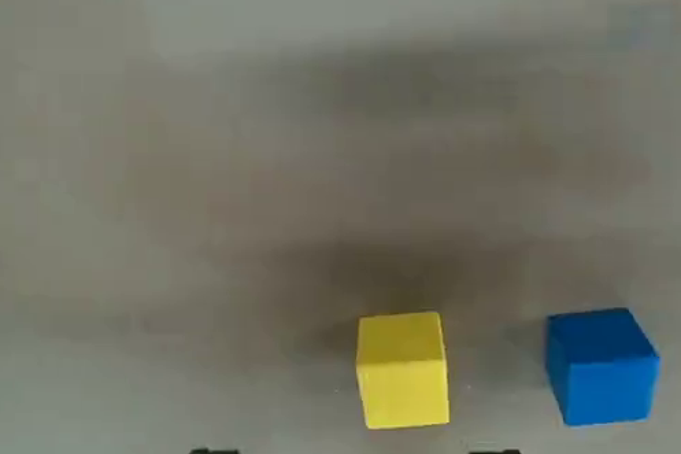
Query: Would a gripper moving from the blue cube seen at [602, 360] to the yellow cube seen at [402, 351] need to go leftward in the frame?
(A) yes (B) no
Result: (A) yes
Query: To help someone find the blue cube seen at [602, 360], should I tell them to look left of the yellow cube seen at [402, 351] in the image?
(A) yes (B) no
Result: (B) no
